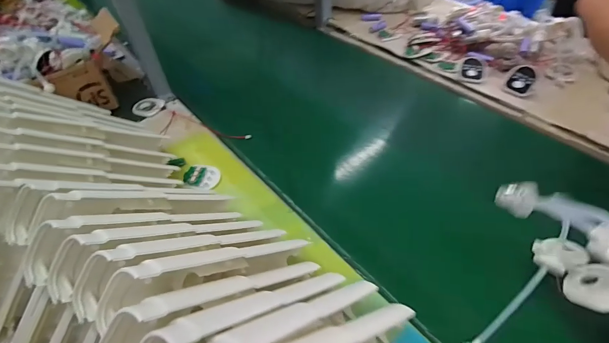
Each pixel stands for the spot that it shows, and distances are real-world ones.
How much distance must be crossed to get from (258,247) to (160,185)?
17.0cm

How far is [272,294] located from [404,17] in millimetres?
808

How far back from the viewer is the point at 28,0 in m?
0.88

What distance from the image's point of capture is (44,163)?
37.0cm

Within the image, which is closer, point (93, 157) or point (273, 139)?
point (93, 157)

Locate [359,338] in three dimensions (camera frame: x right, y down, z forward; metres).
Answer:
(0.043, 0.131, 0.281)

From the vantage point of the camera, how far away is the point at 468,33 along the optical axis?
73.3cm

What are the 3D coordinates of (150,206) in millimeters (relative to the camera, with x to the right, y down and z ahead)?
(-161, 37, 373)

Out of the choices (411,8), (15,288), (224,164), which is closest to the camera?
(15,288)

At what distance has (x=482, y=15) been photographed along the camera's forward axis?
79.3 cm

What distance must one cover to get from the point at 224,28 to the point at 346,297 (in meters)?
0.76

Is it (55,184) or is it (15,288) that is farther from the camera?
(15,288)

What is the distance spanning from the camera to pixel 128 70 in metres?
0.75

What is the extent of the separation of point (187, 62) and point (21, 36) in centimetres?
26.1

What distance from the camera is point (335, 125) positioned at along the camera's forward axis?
0.94 meters

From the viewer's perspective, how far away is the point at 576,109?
0.64 metres

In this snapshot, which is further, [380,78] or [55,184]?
[380,78]

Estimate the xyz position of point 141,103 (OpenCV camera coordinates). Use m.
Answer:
(-0.316, -0.133, 0.694)

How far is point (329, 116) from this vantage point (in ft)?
3.05

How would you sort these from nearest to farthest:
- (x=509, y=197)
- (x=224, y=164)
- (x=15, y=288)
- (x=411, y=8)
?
(x=509, y=197)
(x=15, y=288)
(x=224, y=164)
(x=411, y=8)

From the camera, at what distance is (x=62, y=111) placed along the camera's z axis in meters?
0.45

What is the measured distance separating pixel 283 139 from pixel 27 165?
55.1cm

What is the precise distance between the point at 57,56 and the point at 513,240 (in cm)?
74.2
